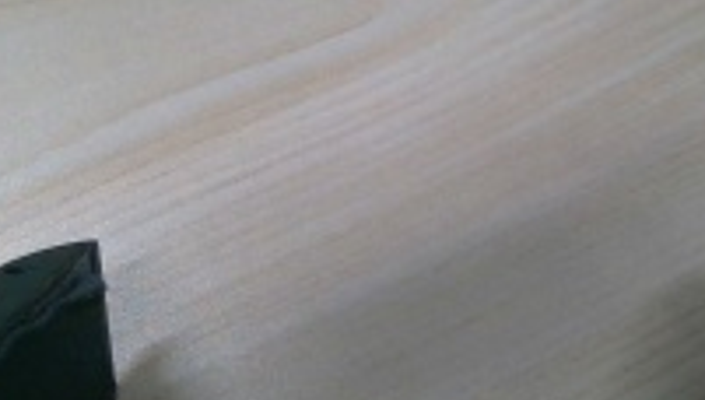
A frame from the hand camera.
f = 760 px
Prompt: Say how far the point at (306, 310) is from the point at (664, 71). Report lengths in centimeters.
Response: Approx. 7.5 cm.

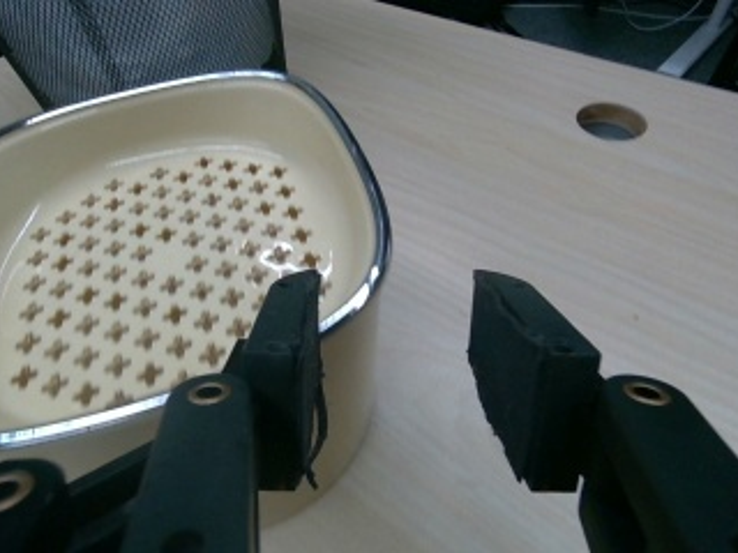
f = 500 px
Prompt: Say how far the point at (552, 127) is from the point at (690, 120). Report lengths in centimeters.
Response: Approx. 10.2 cm.

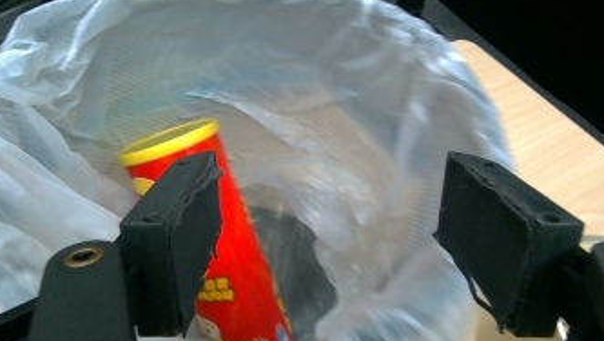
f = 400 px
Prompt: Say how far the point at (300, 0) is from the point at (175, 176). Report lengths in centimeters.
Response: Approx. 18.5 cm.

